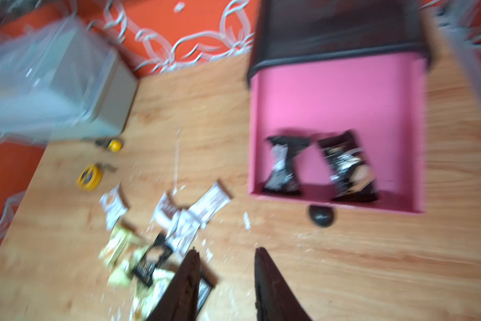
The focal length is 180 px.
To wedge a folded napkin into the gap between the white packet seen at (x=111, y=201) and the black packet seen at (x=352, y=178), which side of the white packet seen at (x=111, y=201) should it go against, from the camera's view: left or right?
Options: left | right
right
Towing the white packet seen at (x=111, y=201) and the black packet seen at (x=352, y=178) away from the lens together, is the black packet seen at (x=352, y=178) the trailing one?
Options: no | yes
yes
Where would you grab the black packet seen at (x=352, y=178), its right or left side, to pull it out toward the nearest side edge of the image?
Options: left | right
right
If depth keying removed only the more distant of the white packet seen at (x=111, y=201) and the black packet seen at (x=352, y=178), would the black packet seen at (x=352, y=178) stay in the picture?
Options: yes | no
yes
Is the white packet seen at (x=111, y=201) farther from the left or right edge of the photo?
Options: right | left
right
